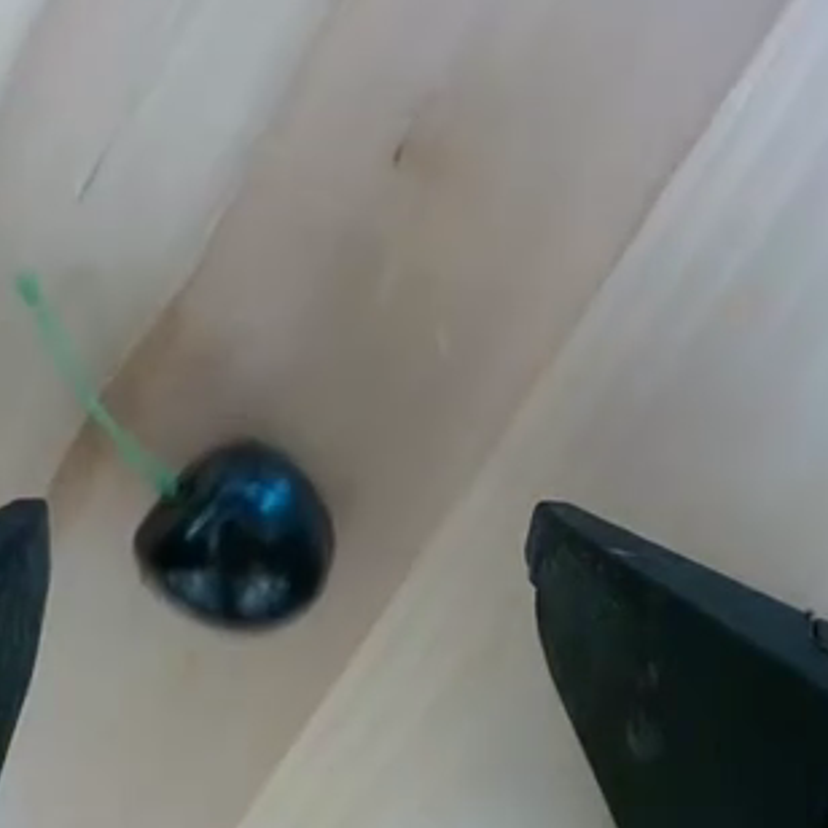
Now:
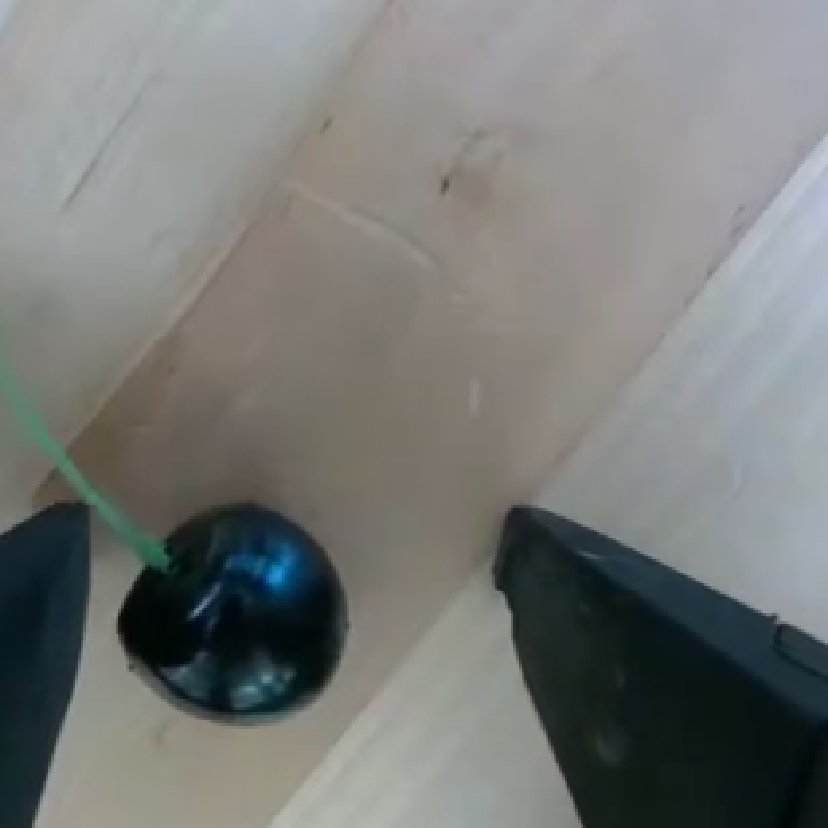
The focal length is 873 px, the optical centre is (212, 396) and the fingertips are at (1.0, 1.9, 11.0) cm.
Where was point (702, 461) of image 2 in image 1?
[643, 394]
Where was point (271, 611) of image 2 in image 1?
[263, 531]
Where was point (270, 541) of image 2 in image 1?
[263, 474]
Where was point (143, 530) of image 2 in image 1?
[163, 465]
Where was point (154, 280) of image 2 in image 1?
[162, 251]
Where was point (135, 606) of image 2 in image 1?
[149, 529]
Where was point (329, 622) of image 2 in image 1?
[314, 542]
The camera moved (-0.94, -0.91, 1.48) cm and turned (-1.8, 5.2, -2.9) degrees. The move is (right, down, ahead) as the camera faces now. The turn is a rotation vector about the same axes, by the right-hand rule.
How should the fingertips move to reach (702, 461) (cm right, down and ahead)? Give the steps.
In image 1: (643, 394)
Lens distortion: small
With the camera's turn undone = (643, 394) rotated by (1.8, -5.2, 2.9) degrees = (549, 386)
Shift in x = 549 - 702 = -153 px
Pixels from centre = 549 - 212 = 337 px
Depth = (focal length × move right - pixels from centre × move ahead) / shift = (873 × (-0.94) - 337 × 1.48) / (-153) = (-820.62 - 498.76) / (-153) = -1319.38 / (-153) = 8.6 cm
Right of the camera = (x - centre x) × depth / focal length = (702 - 212) × 8.6 / 873 = 4.8 cm
Down from the camera = (y - centre y) × depth / focal length = (461 - 396) × 8.6 / 873 = 0.6 cm
From the fingertips = (right, down, depth) - fingertips = (4.8, 0.6, 8.6) - (1.0, 1.9, 11.0) = (3.8, -1.3, -2.4) cm
If I closed now, would that point be between the fingertips? no
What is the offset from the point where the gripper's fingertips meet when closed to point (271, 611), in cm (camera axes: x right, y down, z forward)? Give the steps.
In image 1: (263, 531)
Lens distortion: small
With the camera's turn undone = (263, 531) rotated by (1.8, -5.2, 2.9) degrees = (178, 503)
Shift in y = 503 - 611 = -108 px
Pixels from centre = 503 - 396 = 107 px
Depth = (focal length × move down - pixels from centre × move ahead) / shift = (873 × (-0.91) - 107 × 1.48) / (-108) = (-794.43 - 158.36) / (-108) = -952.79 / (-108) = 8.8 cm
Right of the camera = (x - centre x) × depth / focal length = (271 - 212) × 8.8 / 873 = 0.6 cm
Down from the camera = (y - centre y) × depth / focal length = (611 - 396) × 8.8 / 873 = 2.2 cm
From the fingertips = (right, down, depth) - fingertips = (0.6, 2.2, 8.8) - (1.0, 1.9, 11.0) = (-0.4, 0.3, -2.2) cm
If I closed now, would that point be between the fingertips? yes
